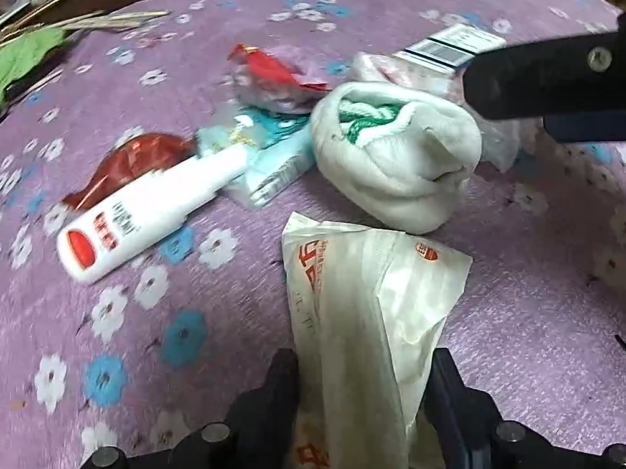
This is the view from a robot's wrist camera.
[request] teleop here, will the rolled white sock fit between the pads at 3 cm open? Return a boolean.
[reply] false
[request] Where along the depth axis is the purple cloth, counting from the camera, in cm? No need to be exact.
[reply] 14 cm
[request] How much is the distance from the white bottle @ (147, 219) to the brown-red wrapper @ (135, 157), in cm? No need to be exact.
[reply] 4 cm
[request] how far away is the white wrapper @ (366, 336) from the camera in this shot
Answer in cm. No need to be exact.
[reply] 10 cm
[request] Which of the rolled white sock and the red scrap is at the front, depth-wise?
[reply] the rolled white sock
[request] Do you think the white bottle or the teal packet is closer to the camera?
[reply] the white bottle
